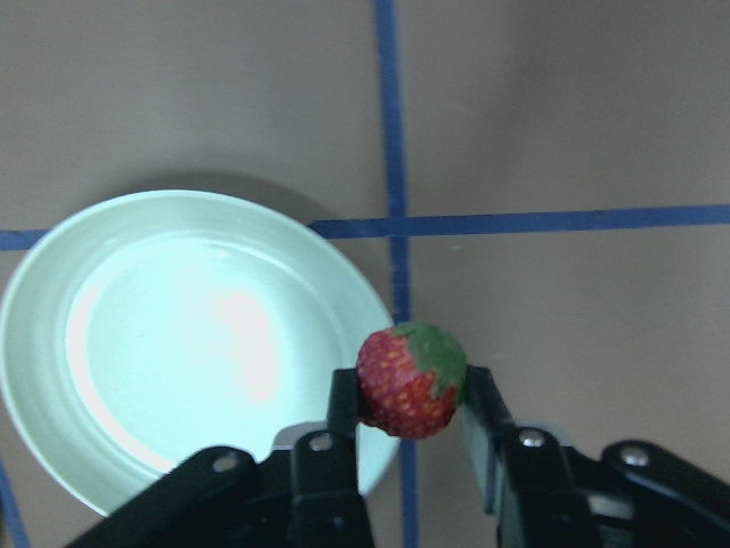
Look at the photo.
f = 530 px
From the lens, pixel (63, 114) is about 24.4 cm away.
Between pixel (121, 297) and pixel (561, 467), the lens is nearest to pixel (561, 467).
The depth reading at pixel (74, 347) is 27.0 cm.
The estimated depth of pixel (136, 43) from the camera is 23.5 cm.
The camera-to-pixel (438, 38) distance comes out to 23.6 cm.
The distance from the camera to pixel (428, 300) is 27.6 cm.
